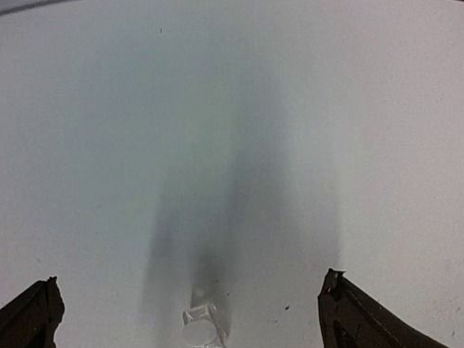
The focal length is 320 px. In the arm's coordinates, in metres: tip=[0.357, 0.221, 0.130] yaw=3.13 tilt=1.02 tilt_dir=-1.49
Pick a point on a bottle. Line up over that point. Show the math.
Bottle: at (204, 331)
Going straight down, the gripper lands at: (224, 305)
Offset right in the picture: about -0.015 m
Offset up in the picture: about -0.019 m
Picture right, in the arm's axes = (cos(yaw), sin(yaw)) = (cos(3.13), sin(3.13)) = (-1.000, 0.012)
Picture up, in the arm's axes = (-sin(yaw), cos(yaw)) = (-0.012, -1.000)
Move = offset right * picture right + offset up * picture up = -0.015 * (-1.000, 0.012) + (-0.019) * (-0.012, -1.000) = (0.015, 0.019) m
Goal = tip + move = (0.357, 0.221) + (0.015, 0.019) = (0.372, 0.240) m
Length of the move = sqrt(0.015^2 + 0.019^2) = 0.024 m
Already lined up (within 0.02 m)? 0.024 >= 0.02, so no
